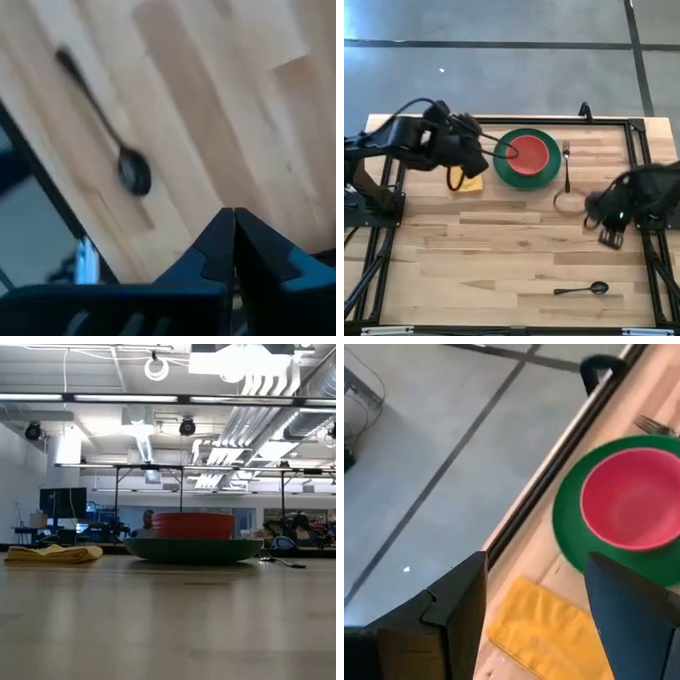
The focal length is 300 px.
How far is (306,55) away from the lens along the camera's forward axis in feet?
0.860

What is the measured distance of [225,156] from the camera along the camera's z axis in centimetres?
32.4

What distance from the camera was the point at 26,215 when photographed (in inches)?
54.55

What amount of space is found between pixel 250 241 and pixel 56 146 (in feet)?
1.152

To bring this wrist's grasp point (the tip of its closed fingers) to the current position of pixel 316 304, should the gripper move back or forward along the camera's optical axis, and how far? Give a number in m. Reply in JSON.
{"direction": "back", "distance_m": 0.065}

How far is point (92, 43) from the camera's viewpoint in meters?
0.323

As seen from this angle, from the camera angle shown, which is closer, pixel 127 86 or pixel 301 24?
pixel 301 24

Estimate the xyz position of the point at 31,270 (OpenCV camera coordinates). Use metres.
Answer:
(-0.637, 0.483, 1.515)

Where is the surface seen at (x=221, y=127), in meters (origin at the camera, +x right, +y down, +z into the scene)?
(0.057, -0.042, 0.314)

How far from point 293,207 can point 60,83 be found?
11.54 inches

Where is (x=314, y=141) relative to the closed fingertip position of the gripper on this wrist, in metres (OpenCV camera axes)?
(0.121, -0.046, 0.181)

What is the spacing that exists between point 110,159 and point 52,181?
9.4cm

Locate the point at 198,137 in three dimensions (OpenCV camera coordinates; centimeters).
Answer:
(3.4, -3.3, 32.6)

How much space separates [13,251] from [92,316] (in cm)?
165.6

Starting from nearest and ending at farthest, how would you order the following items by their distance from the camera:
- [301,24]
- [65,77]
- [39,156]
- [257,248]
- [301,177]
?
1. [257,248]
2. [301,24]
3. [301,177]
4. [65,77]
5. [39,156]

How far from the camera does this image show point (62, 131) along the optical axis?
1.240 ft

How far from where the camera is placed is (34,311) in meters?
0.038

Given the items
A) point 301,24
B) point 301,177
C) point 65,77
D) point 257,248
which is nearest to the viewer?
point 257,248

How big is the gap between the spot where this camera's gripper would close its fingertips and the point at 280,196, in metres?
0.236

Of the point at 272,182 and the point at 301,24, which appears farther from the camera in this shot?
the point at 272,182

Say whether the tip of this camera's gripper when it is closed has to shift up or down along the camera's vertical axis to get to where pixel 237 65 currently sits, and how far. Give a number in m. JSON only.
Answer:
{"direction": "up", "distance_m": 0.117}

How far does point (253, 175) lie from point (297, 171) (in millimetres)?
46

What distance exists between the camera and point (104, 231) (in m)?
0.419

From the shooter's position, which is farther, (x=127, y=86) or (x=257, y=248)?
(x=127, y=86)

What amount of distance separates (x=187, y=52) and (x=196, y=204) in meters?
0.167

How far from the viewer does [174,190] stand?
1.182 feet

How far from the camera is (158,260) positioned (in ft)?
1.342
